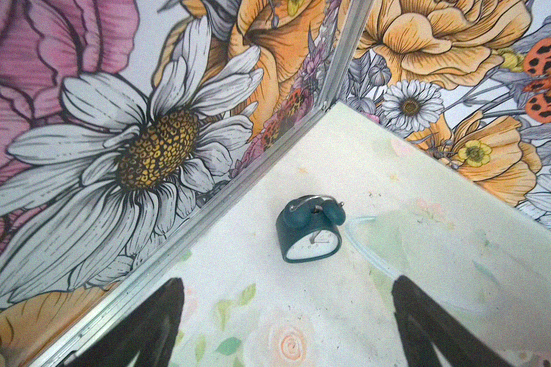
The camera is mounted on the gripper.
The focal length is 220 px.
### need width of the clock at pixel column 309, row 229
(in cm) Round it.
10

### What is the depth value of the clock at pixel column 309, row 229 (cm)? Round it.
28

